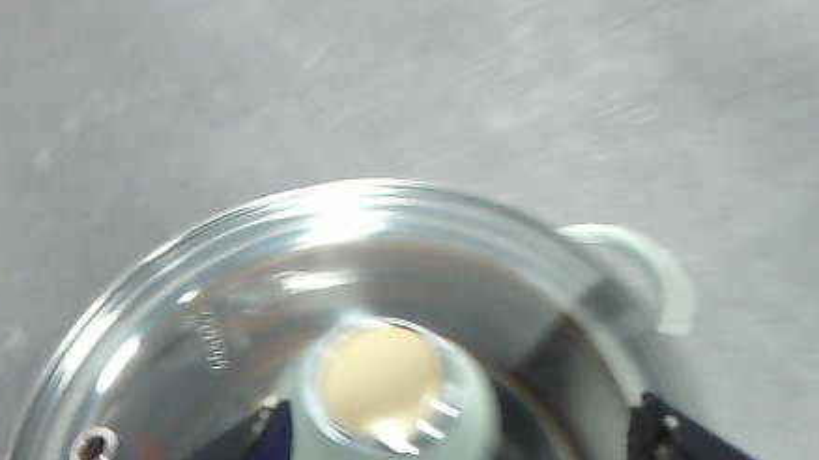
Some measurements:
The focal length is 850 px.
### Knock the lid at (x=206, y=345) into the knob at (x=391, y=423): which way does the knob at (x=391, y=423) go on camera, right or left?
right

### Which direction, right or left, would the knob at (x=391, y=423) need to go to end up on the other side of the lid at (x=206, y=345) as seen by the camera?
left

